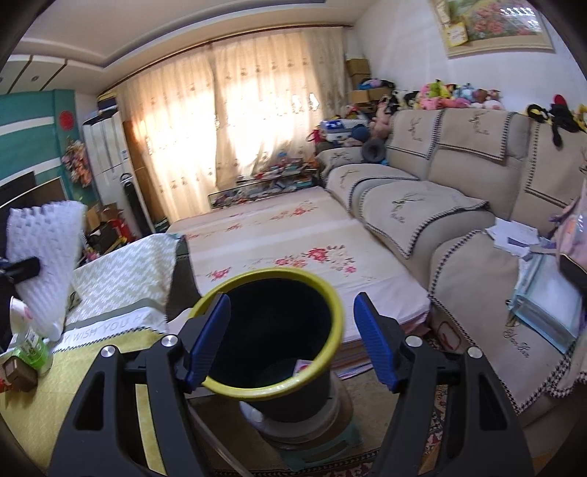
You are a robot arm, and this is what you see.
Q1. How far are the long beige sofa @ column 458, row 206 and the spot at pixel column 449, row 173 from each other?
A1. 1.5 feet

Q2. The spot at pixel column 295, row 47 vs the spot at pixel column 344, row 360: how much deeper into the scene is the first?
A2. 4.1 feet

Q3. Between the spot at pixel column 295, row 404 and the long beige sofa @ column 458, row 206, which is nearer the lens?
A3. the spot at pixel column 295, row 404

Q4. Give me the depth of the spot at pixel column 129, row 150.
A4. 6.8 feet

